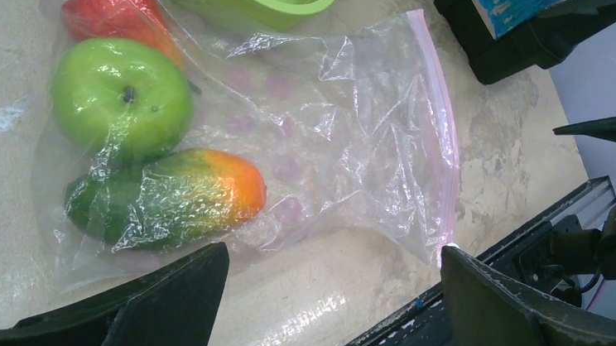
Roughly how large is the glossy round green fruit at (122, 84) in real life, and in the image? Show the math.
Real size ≈ 7.4 cm
Endpoints: (122, 39), (122, 160)
Size in the image = 160 − 39 = 121 px
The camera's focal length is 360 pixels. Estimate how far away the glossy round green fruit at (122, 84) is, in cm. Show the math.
Depth = focal length × real size / size in the image = 360 × 7.4 / 121 = 22.0 cm
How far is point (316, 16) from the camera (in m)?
0.388
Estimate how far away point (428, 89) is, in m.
0.307
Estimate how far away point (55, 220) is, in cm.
22.9
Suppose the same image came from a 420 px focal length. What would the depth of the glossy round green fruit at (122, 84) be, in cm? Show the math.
Depth = focal length × real size / size in the image = 420 × 7.4 / 121 = 25.7 cm
